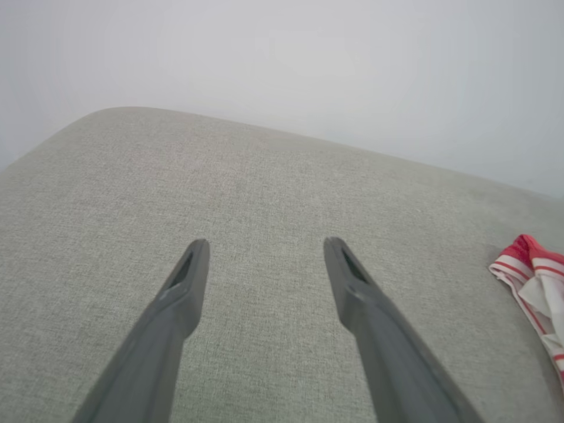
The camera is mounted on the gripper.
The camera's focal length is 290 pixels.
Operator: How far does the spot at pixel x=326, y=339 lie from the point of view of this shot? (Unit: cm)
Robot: About 20.3 centimeters from the camera.
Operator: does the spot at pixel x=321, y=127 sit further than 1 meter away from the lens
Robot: no
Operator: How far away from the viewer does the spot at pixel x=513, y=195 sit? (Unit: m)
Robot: 0.431 meters from the camera.
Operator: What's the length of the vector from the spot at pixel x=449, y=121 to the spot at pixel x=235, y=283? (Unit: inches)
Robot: About 23.3 inches, straight-line.
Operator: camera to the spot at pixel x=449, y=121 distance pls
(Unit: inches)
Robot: The camera is 23.7 inches from the spot at pixel x=449, y=121.
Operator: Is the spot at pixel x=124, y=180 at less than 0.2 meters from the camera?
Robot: no
